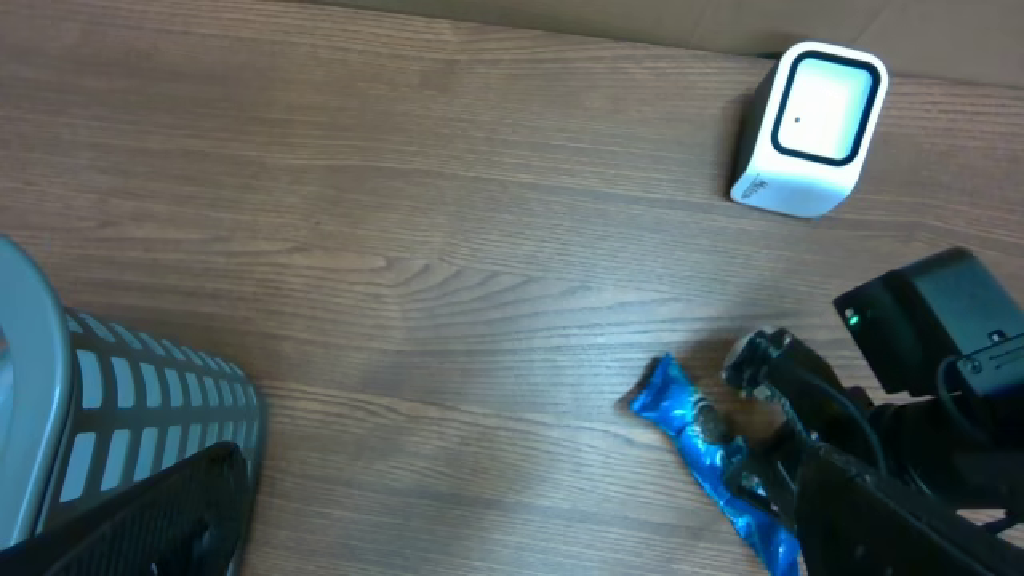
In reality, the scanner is 9.3 cm wide.
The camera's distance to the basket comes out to 25.1 cm.
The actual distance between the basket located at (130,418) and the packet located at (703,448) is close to 38.6 cm.
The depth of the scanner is 42.4 cm.
